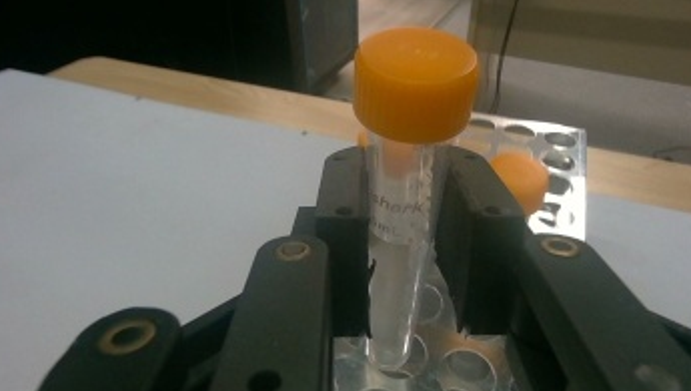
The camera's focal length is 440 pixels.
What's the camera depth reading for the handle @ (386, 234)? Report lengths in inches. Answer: I don't see a handle.
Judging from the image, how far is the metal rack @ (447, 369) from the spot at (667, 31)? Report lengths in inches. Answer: Straight line: 55.9 in.
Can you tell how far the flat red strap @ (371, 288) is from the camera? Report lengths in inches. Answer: I can't find the flat red strap in this picture.
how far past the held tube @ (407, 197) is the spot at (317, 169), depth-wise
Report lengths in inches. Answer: 11.2 in behind.
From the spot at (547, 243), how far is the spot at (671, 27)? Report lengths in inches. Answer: My estimate is 57.2 in.
